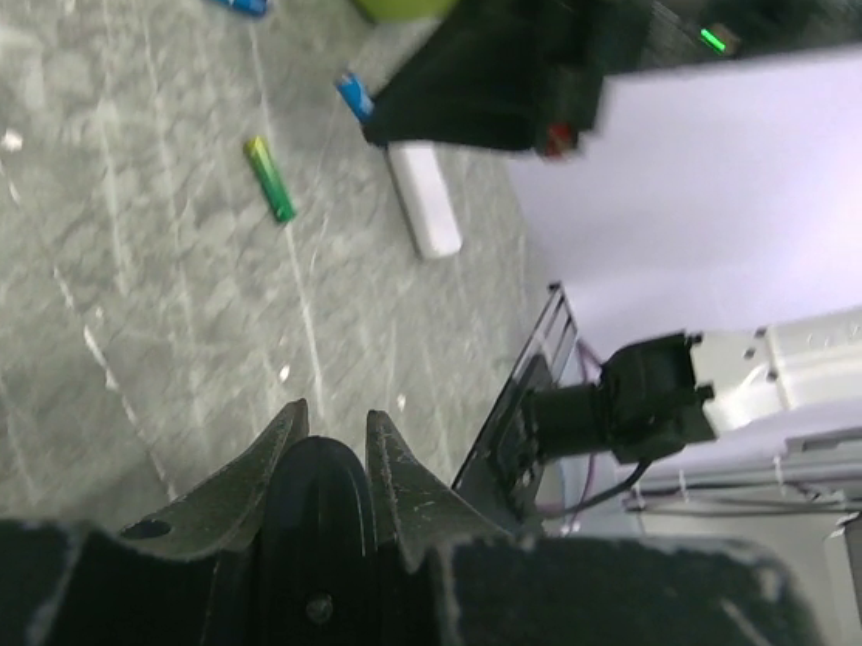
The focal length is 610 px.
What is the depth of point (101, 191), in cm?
22.1
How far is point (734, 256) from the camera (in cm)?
68.4
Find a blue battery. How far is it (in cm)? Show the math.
Position in the image: (352, 89)
Opposite edges: (342, 74), (369, 115)
Size in pixels = sqrt((369 - 342)**2 + (115 - 74)**2) = 49 px
True size ~ 2.1 cm
Distance = focal length * true size / size in pixels = 610 * 2.1 / 49 = 26.1 cm
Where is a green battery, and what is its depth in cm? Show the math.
Position in the image: (259, 155)
Opposite edges: (252, 140), (289, 220)
Size in pixels = sqrt((289 - 252)**2 + (220 - 140)**2) = 88 px
True size ~ 4.2 cm
Distance = focal length * true size / size in pixels = 610 * 4.2 / 88 = 29.1 cm
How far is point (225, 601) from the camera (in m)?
0.054
